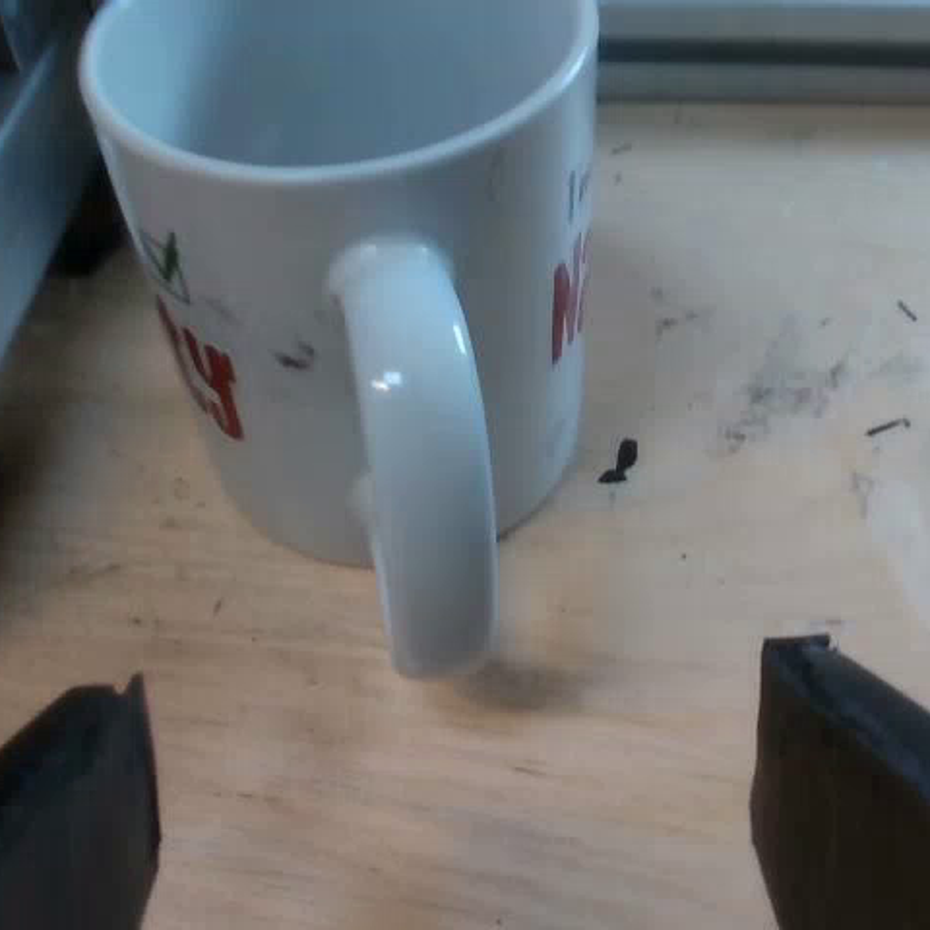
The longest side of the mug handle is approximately 67 mm.
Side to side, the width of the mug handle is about 16 mm.
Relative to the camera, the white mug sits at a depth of 165 mm.
